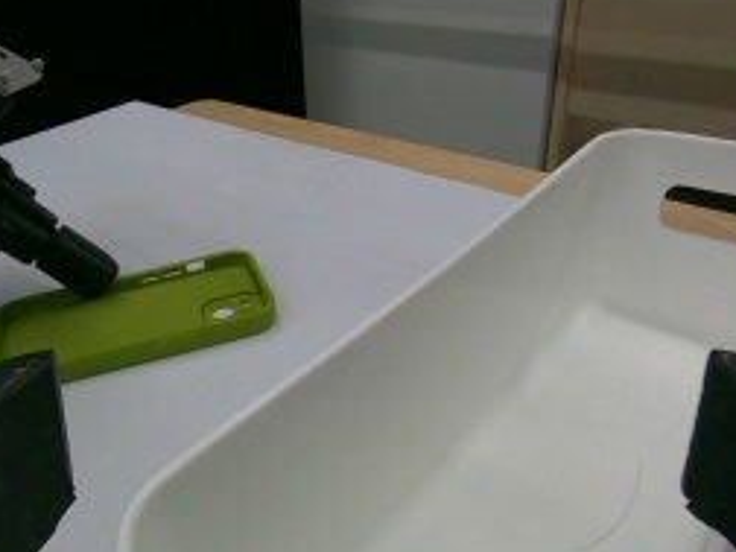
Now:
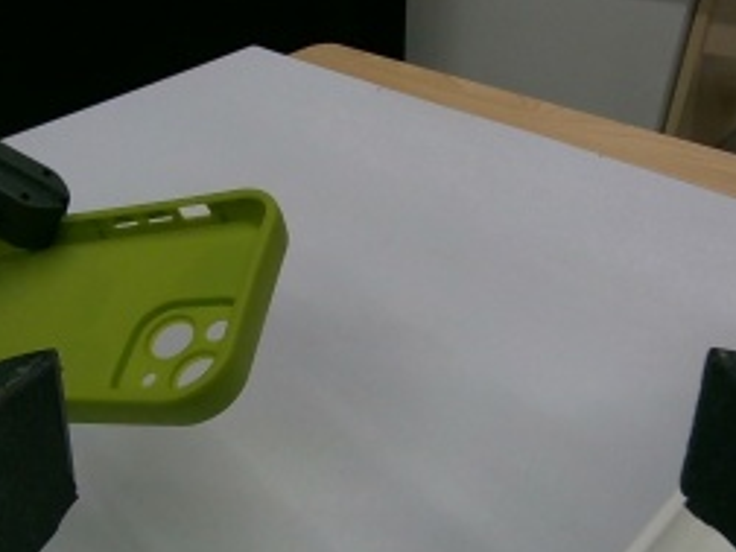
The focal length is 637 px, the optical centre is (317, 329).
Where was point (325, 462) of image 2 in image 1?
[147, 425]
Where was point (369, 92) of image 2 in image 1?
[236, 134]
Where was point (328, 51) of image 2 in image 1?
[209, 105]
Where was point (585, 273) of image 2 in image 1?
[400, 264]
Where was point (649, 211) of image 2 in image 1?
[462, 215]
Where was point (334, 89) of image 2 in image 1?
[205, 133]
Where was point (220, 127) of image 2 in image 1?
[95, 167]
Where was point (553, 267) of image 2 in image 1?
[373, 261]
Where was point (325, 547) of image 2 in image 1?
[135, 491]
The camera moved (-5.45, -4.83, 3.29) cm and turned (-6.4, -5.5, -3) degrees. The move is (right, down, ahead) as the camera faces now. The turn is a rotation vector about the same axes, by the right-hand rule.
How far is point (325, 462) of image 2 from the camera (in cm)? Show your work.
Match in image 1: (147, 425)
Lens distortion: small
Corrected for the turn = (147, 425) rotated by (6.4, 5.5, 3) degrees = (210, 345)
Disparity in y = 345 - 462 = -117 px
Pixels from centre = 345 - 329 = 16 px
Depth = (focal length × move down - pixels from centre × move ahead) / disparity = (637 × (-4.83) - 16 × 3.29) / (-117) = (-3076.71 - 52.64) / (-117) = -3129.35 / (-117) = 26.7 cm
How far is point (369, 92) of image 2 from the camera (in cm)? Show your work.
Match in image 1: (236, 134)
Lens distortion: small
Corrected for the turn = (236, 134) rotated by (6.4, 5.5, 3) degrees = (308, 52)
Disparity in x = 308 - 369 = -61 px
Pixels from centre = 308 - 317 = -9 px
Depth = (focal length × move right - pixels from centre × move ahead) / disparity = (637 × (-5.45) - (-9) × 3.29) / (-61) = (-3471.65 - (-29.61)) / (-61) = -3442.04 / (-61) = 56.4 cm
